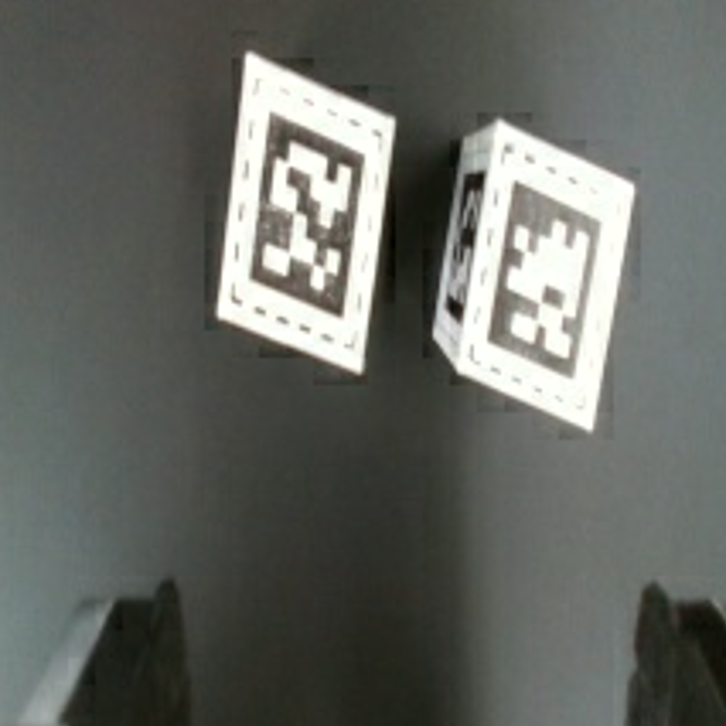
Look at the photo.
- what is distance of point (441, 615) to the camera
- Point (441, 615) sits about 0.152 m away.
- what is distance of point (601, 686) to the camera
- Point (601, 686) sits about 0.156 m away.
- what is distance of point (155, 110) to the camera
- Point (155, 110) sits about 0.136 m away.
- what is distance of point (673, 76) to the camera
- Point (673, 76) sits about 0.142 m away.
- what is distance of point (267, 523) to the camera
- Point (267, 523) sits about 0.147 m away.
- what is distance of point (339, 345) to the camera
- Point (339, 345) sits about 0.113 m away.
